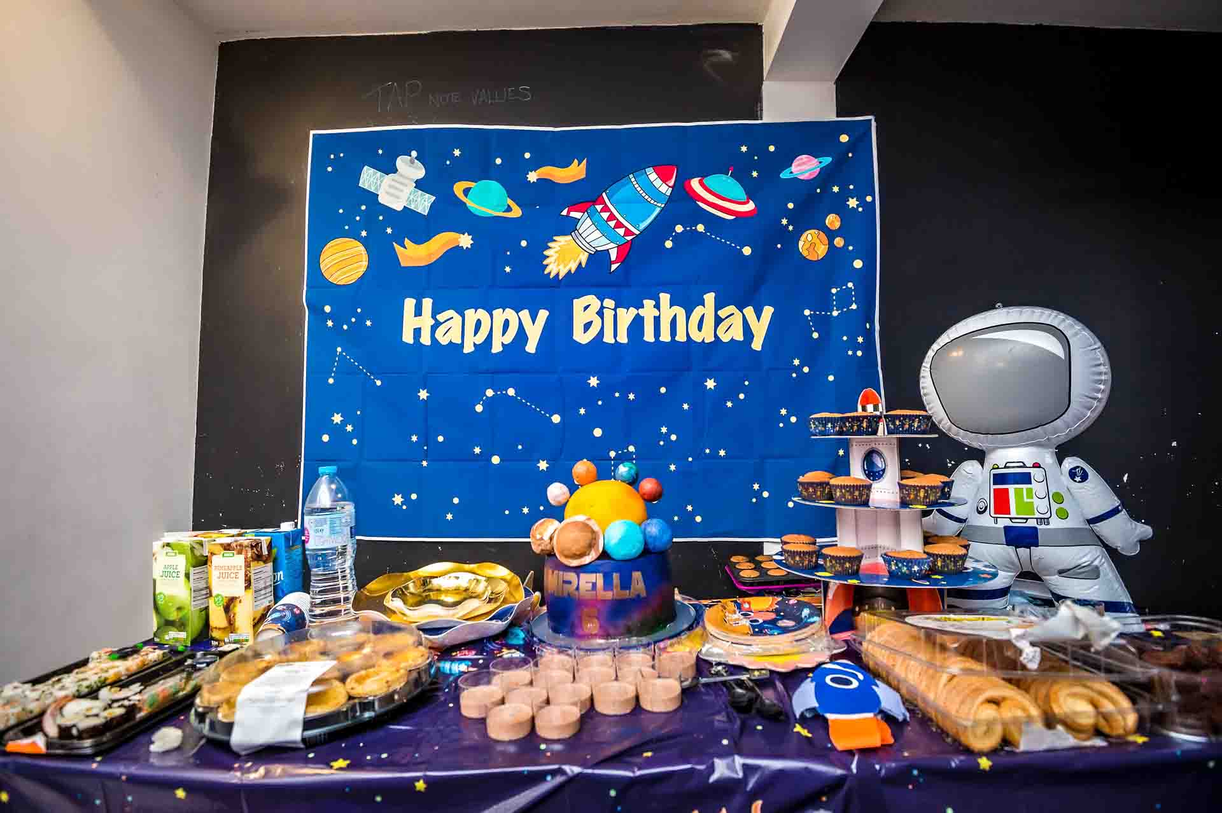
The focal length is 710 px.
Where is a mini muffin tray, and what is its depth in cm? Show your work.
Location: (330, 718)
Edge pixels: (200, 733), (428, 686)
Size in the image = sqrt((428 - 200)**2 + (733 - 686)**2) = 233 px
Real size ~ 29.8 cm
Depth = focal length * real size / size in the image = 710 * 29.8 / 233 = 90.8 cm
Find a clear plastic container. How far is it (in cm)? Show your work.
Location: (1002, 681)
Edge pixels: (851, 642), (1159, 710)
Size in the image = sqrt((1159 - 851)**2 + (710 - 642)**2) = 315 px
Real size ~ 39.9 cm
Depth = focal length * real size / size in the image = 710 * 39.9 / 315 = 89.9 cm
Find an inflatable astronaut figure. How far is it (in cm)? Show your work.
Location: (1021, 469)
Edge pixels: (993, 310), (1062, 598)
Size in the image = sqrt((1062 - 993)**2 + (598 - 310)**2) = 296 px
Real size ~ 53.4 cm
Depth = focal length * real size / size in the image = 710 * 53.4 / 296 = 128.1 cm
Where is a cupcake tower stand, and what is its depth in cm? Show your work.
Location: (881, 534)
Edge pixels: (869, 436), (913, 609)
Size in the image = sqrt((913 - 869)**2 + (609 - 436)**2) = 179 px
Real size ~ 30.6 cm
Depth = focal length * real size / size in the image = 710 * 30.6 / 179 = 121.4 cm
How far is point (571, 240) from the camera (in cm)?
159.3
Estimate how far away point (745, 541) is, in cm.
154.8
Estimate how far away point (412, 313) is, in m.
1.60
